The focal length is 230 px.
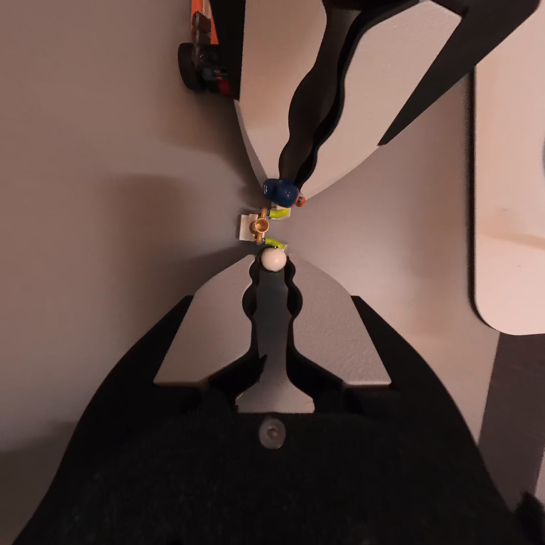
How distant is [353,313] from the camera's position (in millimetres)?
86

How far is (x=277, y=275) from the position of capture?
0.159 metres

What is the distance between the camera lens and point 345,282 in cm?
15.8

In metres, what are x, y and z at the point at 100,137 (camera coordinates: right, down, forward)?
(-0.114, -0.090, 0.151)

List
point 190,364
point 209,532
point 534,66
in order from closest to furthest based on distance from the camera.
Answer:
1. point 209,532
2. point 190,364
3. point 534,66

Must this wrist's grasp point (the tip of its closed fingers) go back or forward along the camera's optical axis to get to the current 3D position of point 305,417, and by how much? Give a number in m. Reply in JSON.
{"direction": "back", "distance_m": 0.092}

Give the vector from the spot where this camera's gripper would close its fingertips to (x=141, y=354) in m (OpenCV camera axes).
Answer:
(-0.040, 0.034, -0.073)

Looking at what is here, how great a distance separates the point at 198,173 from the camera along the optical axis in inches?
6.02

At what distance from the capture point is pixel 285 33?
0.249 feet

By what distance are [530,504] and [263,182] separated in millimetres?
289

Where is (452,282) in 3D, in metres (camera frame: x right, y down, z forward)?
(0.123, 0.007, 0.156)

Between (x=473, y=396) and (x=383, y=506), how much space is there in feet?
0.597

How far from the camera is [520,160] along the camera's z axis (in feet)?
0.468

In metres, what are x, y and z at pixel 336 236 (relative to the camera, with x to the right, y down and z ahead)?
(0.043, -0.024, 0.155)

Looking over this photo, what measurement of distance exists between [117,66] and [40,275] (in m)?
0.150

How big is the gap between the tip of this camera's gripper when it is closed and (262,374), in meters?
0.086

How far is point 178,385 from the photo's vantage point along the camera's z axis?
0.206 feet

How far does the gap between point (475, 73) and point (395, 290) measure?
0.140m

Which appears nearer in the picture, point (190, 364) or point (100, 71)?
point (190, 364)

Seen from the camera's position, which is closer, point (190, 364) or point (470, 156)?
point (190, 364)

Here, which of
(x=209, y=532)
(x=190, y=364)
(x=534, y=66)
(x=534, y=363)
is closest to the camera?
(x=209, y=532)

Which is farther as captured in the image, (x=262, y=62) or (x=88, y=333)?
(x=88, y=333)

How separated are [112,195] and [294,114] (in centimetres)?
13.3

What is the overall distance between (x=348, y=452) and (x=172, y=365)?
5.1 centimetres

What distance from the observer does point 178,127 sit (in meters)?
0.150

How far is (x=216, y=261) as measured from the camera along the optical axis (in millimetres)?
159

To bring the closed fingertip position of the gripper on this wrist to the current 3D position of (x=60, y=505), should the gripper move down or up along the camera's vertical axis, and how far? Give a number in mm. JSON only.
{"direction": "down", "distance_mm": 52}
